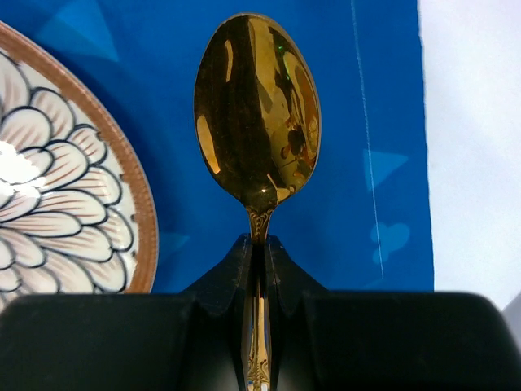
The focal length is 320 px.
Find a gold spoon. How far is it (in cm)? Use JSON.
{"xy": [257, 109], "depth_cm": 10.7}
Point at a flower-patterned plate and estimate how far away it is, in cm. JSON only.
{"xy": [78, 228], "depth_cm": 17.0}
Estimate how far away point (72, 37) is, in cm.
14.6
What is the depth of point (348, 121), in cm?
19.6
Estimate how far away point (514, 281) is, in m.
0.298
